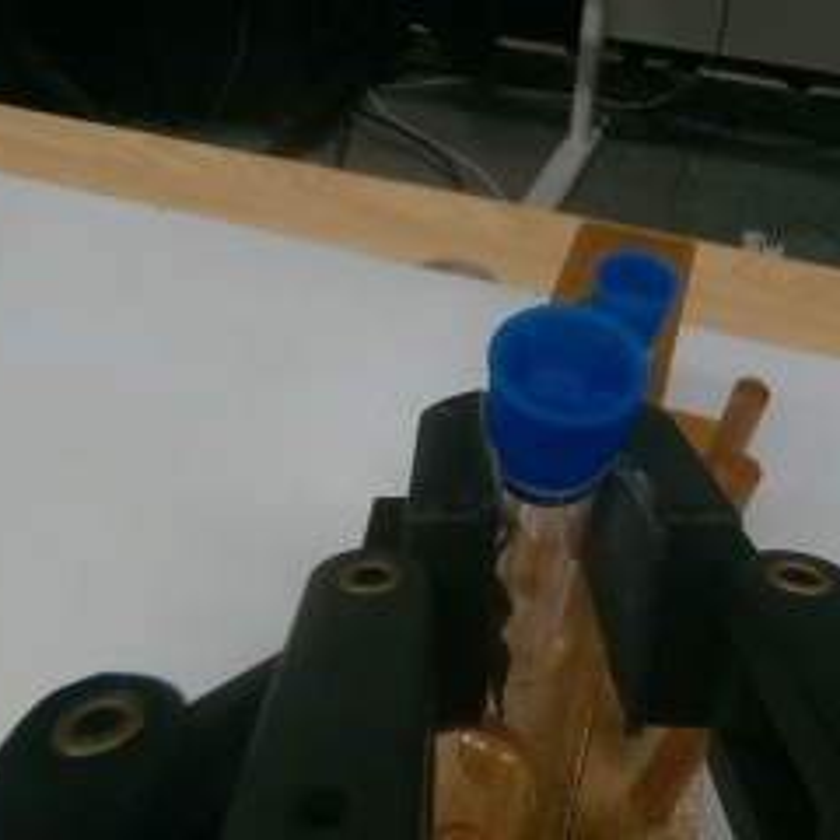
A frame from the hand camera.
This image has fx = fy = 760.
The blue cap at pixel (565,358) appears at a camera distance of 7 centimeters.
